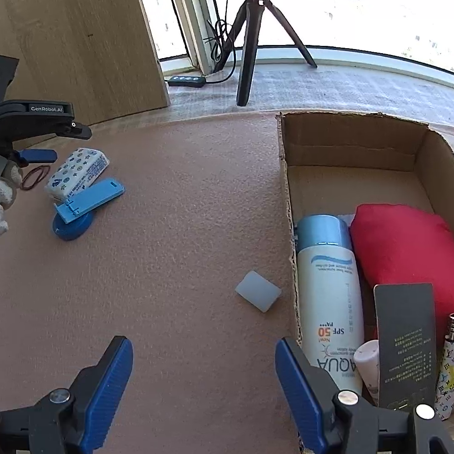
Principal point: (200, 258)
Write the position of the sunscreen bottle relative to the camera as x, y, z, in millimetres, using the axes x right, y down, z forward. Answer: [80, 19, 166]
Where in 3D space is the red pouch, relative to the camera? Use the camera axes x right, y down, z forward and give the answer in millimetres. Answer: [139, -7, 147]
Relative to the camera, what is the 3D location of the tissue pack? Give three values in millimetres along the axes x right, y down, z forward. Answer: [-150, -115, 297]
